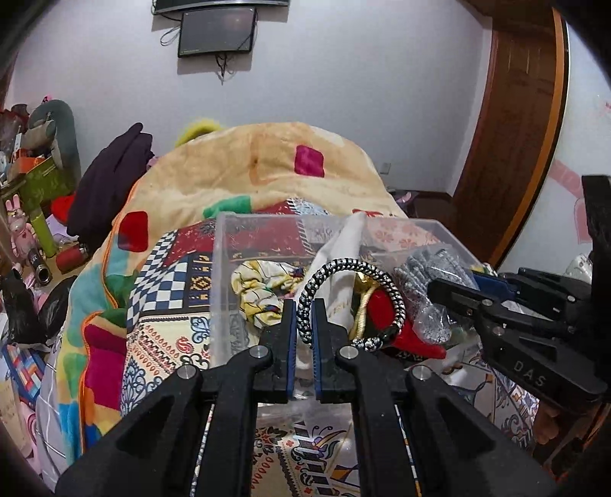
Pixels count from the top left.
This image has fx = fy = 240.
Q1. Compare the depth of the white cloth at (343, 242) and point (127, 203); which is closer to the camera?
A1. The white cloth at (343, 242).

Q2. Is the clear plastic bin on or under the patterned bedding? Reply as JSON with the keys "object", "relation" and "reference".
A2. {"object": "clear plastic bin", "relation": "on", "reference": "patterned bedding"}

Q3. Is distance camera to point (121, 322) smaller than 600 millimetres?
A3. Yes.

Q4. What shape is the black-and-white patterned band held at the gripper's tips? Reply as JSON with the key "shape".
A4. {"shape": "ring"}

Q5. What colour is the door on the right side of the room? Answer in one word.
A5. Brown

Q6. Is the gap between the camera and the dark garment at (110, 184) smaller than 900 millimetres?
A6. Yes.

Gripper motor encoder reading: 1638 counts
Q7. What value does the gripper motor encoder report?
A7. The gripper motor encoder reports 1638 counts.

Q8. Order the spot at (267, 168) and the yellow patterned cloth at (259, 291) by distance to the camera: which is closest?
A8. The yellow patterned cloth.

